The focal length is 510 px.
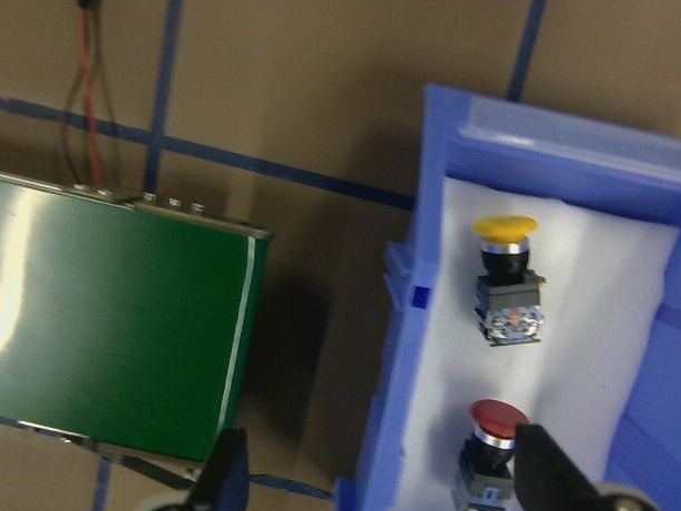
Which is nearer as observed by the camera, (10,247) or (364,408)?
(10,247)

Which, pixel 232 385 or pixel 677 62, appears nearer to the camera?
pixel 232 385

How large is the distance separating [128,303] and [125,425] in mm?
78

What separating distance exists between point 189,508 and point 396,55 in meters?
0.308

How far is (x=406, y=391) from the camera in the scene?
254 mm

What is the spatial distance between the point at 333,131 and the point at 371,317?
0.136 meters

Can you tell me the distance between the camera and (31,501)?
41.2 centimetres

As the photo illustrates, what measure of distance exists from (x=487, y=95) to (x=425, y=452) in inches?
10.30

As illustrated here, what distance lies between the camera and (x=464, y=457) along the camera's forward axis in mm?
363

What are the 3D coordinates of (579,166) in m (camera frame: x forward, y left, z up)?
(0.309, -0.145, 0.054)

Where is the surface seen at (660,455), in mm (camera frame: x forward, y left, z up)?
(333, -210, -131)

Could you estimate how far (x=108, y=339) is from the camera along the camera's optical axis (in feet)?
1.019

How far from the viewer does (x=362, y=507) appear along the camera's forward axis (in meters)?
0.272

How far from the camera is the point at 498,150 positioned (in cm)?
30.9

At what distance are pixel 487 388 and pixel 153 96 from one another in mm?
315

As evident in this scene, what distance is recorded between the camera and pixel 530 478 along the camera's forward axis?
13.8 cm

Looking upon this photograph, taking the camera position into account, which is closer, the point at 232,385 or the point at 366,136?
the point at 232,385

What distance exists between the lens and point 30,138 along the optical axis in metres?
0.361

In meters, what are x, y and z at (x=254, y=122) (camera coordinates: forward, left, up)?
(0.354, 0.059, 0.092)

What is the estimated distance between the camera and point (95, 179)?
364 millimetres
